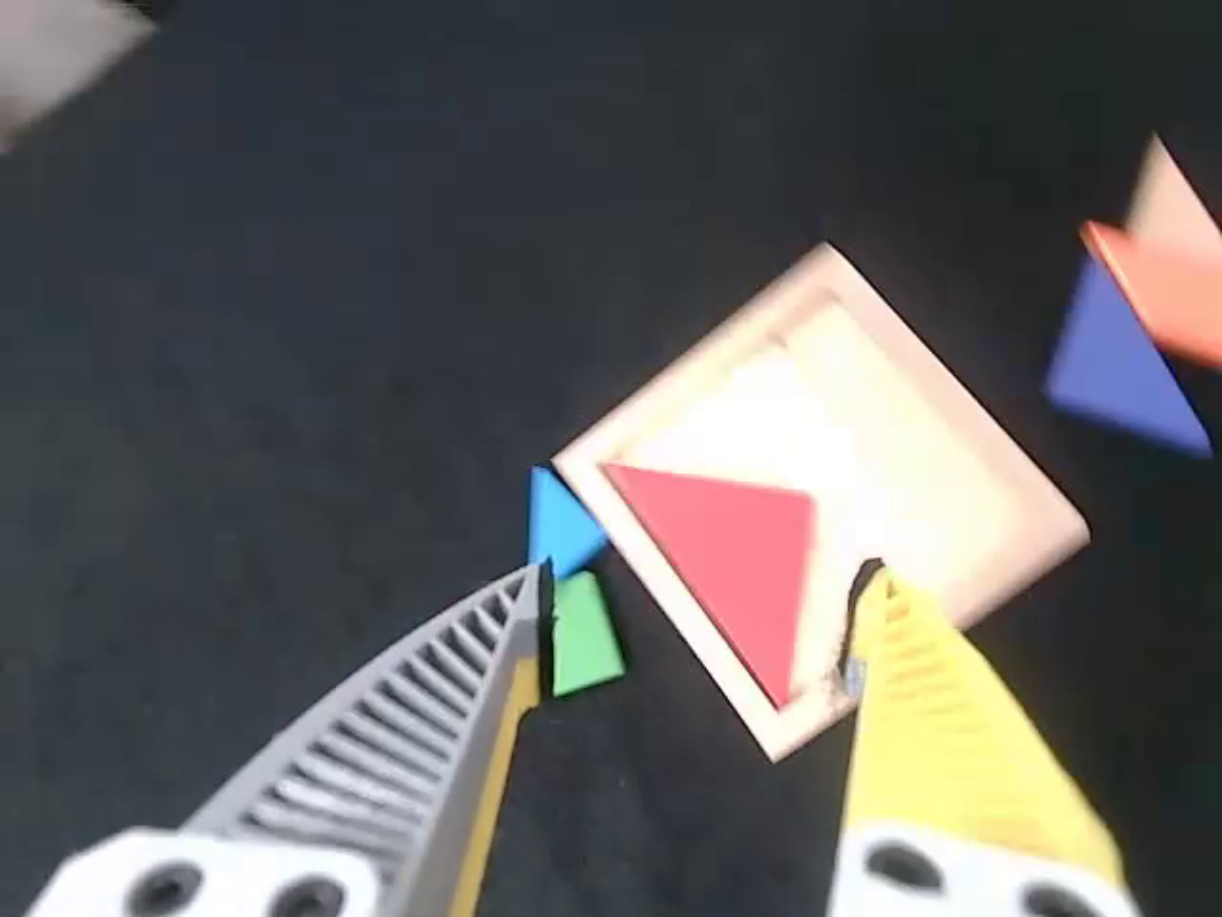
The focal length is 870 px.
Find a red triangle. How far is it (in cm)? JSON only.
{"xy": [726, 545], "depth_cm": 29.0}
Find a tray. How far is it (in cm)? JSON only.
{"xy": [993, 501], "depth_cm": 28.2}
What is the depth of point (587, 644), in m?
0.291
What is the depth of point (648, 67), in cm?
33.7
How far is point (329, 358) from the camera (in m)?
0.344
